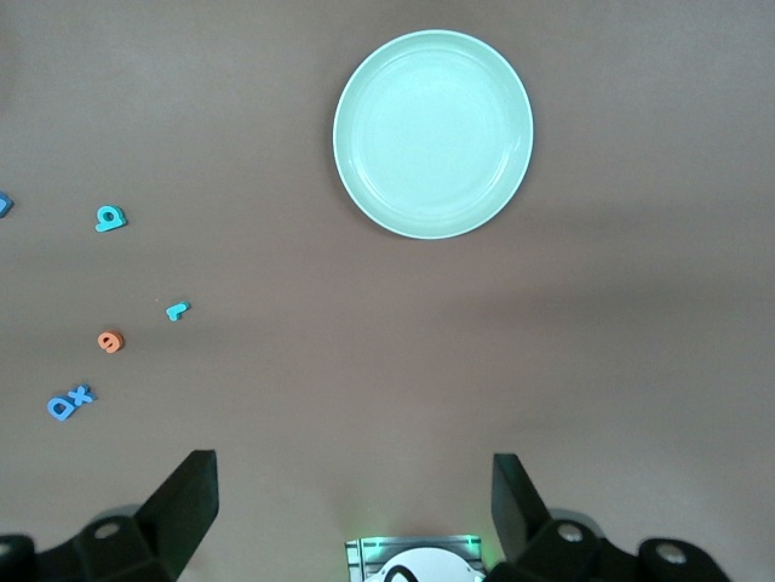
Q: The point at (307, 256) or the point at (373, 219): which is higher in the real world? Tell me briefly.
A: It's the point at (373, 219).
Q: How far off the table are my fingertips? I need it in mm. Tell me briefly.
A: The tips are 379 mm up.
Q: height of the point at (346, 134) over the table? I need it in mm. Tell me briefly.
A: It's 16 mm up.
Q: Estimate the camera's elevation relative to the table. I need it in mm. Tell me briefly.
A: It's 512 mm up.
